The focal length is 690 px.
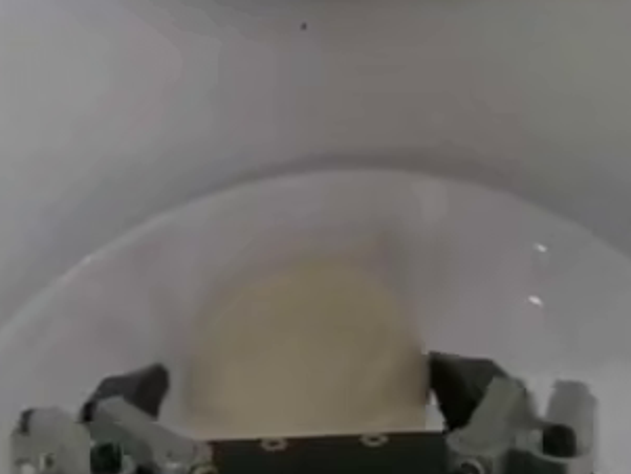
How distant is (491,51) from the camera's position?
26.0 centimetres

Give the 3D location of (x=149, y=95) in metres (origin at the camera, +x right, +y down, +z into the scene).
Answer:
(-0.057, -0.048, 0.231)

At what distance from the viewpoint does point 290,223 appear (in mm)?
232

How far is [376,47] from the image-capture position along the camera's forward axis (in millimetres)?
250

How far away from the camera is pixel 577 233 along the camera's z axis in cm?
25.8

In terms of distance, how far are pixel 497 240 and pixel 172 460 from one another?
15.0 centimetres

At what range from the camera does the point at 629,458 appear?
0.272m

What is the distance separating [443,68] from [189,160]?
0.099 m

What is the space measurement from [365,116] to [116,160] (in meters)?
0.089

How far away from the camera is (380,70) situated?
25.0 centimetres

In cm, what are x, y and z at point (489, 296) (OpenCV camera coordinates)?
(6.2, 2.1, 25.4)

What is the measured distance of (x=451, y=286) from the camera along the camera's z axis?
250mm

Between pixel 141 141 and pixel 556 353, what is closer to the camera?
pixel 141 141

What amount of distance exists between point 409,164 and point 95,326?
0.123 metres

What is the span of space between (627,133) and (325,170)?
121mm

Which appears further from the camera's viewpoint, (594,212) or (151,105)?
(594,212)

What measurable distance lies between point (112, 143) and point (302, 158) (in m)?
0.066

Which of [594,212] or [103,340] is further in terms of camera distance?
[594,212]

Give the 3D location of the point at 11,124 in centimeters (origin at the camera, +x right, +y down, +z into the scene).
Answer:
(-10.1, -3.7, 22.1)

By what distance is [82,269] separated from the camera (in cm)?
21.3

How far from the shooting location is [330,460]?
0.154 m
